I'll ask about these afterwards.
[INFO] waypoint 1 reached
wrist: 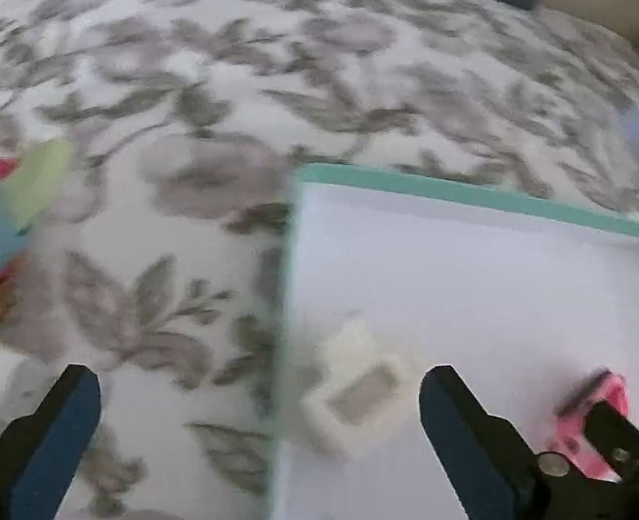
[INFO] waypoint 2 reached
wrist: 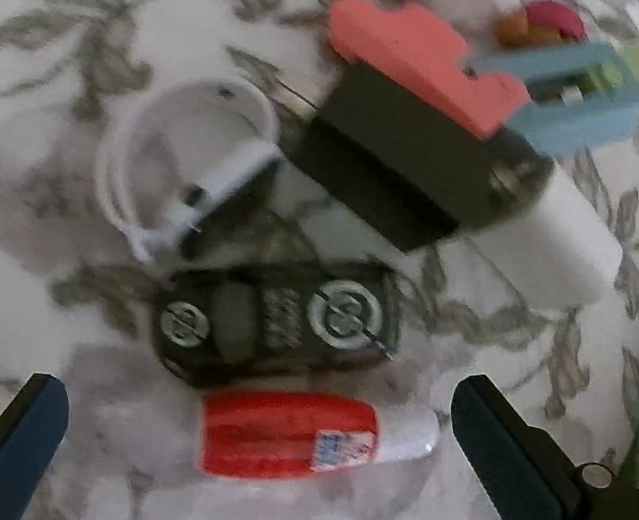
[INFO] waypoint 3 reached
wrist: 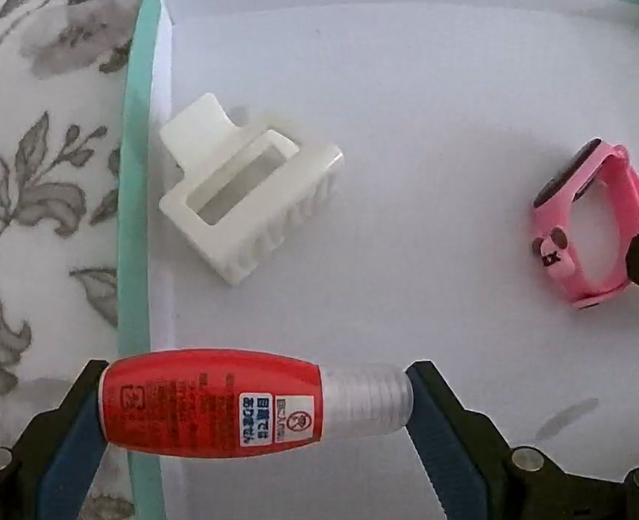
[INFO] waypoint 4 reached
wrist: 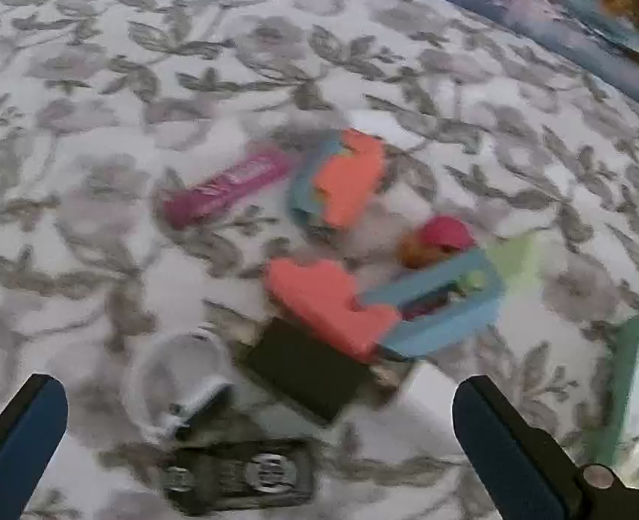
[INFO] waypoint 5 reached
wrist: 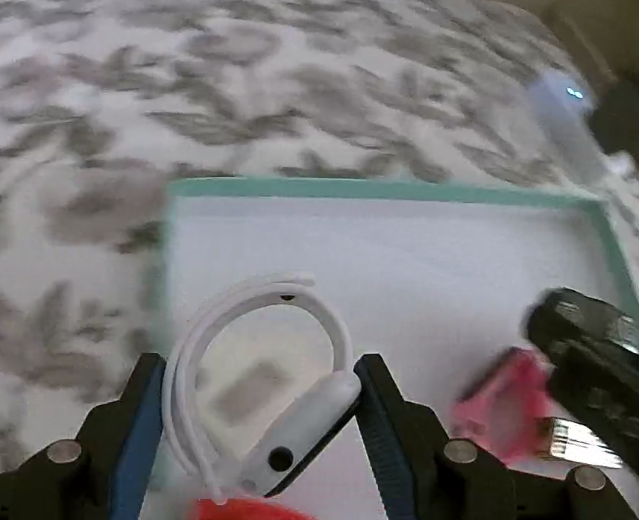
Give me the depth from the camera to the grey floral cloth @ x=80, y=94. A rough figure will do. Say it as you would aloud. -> two hundred fifty-eight millimetres
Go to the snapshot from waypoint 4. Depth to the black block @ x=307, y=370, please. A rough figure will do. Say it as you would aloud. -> one hundred ninety-five millimetres
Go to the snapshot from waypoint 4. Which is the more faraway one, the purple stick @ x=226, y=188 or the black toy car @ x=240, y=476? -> the purple stick
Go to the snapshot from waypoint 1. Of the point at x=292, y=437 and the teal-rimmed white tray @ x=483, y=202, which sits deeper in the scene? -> the teal-rimmed white tray @ x=483, y=202
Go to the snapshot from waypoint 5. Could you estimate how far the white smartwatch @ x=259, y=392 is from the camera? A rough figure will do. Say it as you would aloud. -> one hundred seventy-eight millimetres
